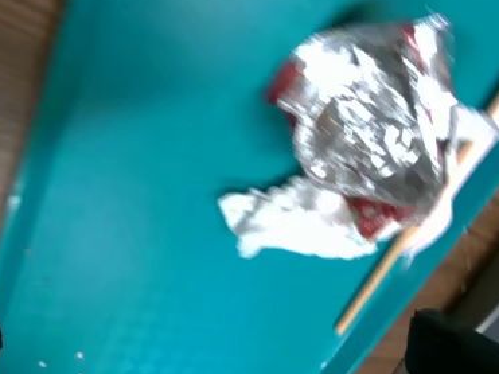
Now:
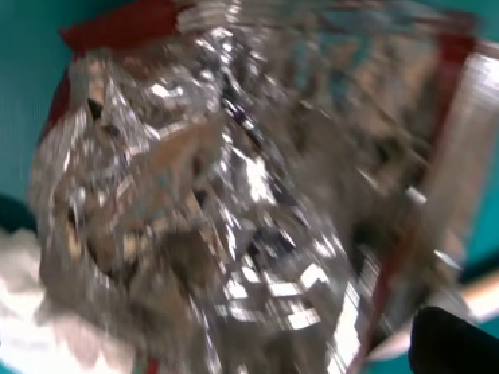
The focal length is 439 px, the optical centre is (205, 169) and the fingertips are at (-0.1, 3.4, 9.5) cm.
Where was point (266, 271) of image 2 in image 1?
[385, 145]
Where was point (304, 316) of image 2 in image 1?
[414, 155]
